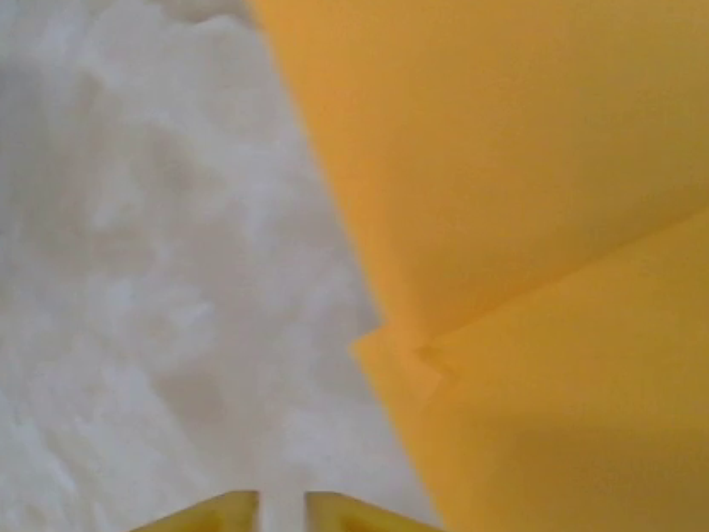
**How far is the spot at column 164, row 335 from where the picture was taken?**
around 19.1 cm

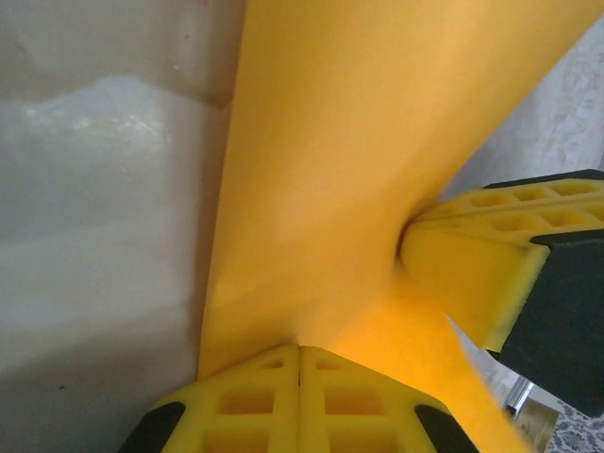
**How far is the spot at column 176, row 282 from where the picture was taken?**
around 6.4 cm

